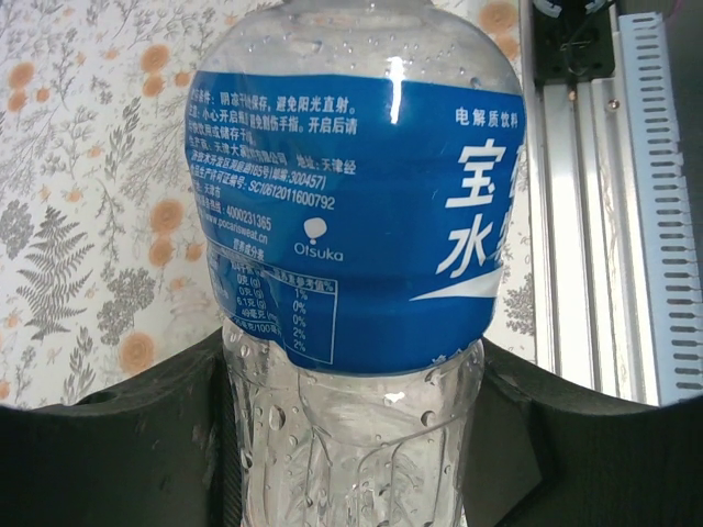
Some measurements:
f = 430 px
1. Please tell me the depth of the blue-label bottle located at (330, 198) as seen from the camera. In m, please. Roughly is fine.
Maybe 0.07m.
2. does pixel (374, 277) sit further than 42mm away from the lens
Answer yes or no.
Yes
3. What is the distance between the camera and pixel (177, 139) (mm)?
I'd say 491mm.
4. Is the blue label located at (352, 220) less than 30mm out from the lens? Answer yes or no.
No
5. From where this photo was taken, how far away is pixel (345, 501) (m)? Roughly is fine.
Depth: 0.09m.
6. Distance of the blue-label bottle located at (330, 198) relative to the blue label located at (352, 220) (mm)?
Best guess: 5mm.
